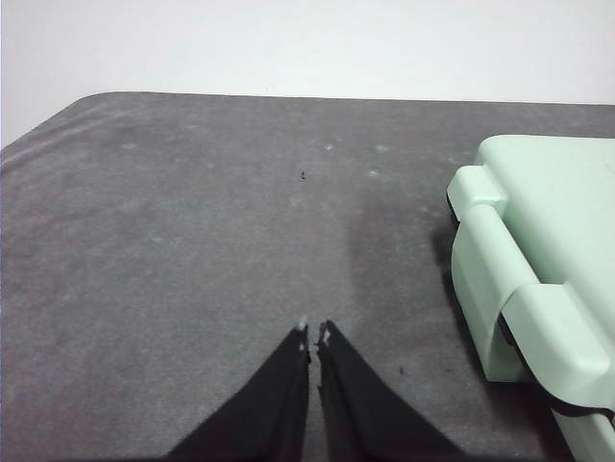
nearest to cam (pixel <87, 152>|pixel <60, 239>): pixel <60, 239>
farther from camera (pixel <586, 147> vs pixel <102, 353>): pixel <586, 147>
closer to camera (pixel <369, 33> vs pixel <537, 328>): pixel <537, 328>
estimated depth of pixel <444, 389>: 24.4 centimetres
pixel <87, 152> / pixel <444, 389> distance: 44.4 centimetres
